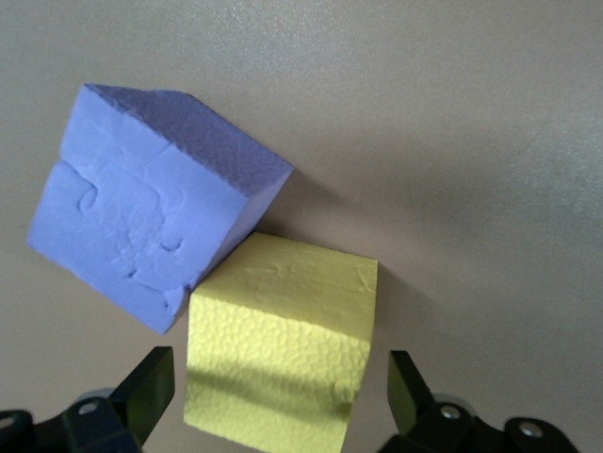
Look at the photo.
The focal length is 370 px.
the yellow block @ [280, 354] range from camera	11.7 cm.
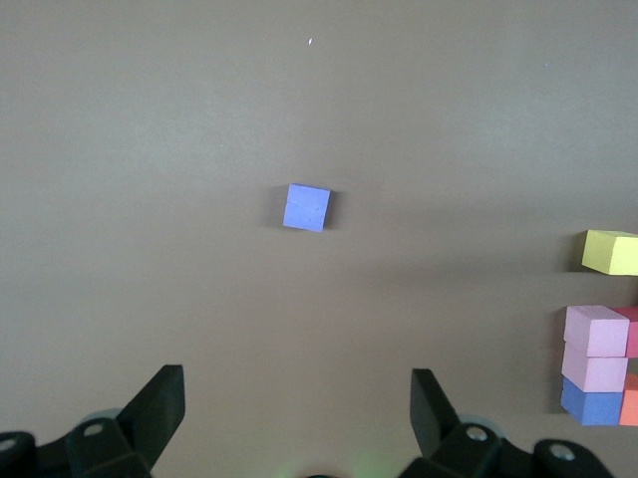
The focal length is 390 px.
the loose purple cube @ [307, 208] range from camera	56.5 cm.
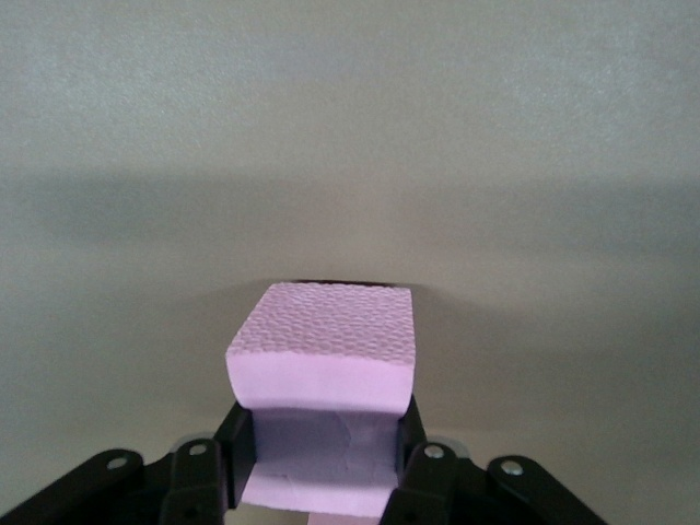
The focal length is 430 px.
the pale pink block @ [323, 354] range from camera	12.7 cm.
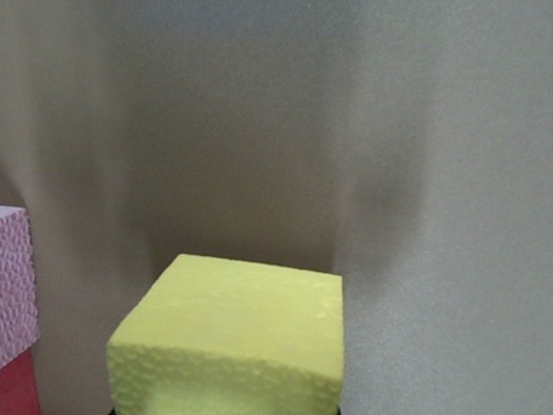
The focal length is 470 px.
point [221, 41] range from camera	16.6 cm.
